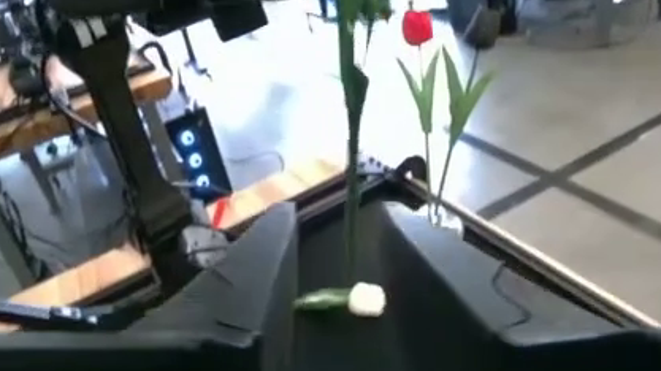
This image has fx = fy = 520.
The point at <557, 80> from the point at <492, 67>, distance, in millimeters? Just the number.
412
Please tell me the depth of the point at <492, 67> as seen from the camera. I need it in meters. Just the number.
3.103
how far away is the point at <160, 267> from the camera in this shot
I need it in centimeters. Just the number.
72.0
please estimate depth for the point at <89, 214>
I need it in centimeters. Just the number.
243.6
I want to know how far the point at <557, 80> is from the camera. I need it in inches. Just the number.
110.6
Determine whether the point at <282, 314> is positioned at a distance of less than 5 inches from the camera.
Yep.
